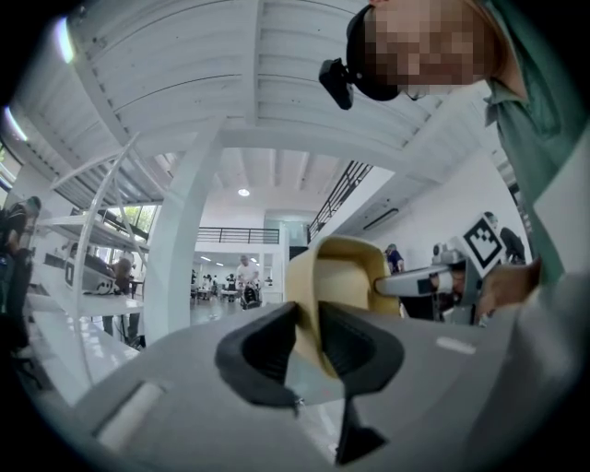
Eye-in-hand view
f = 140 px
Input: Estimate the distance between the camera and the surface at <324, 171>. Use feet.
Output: 19.2
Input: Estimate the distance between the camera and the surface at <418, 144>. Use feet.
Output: 4.2
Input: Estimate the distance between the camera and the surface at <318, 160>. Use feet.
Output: 17.3
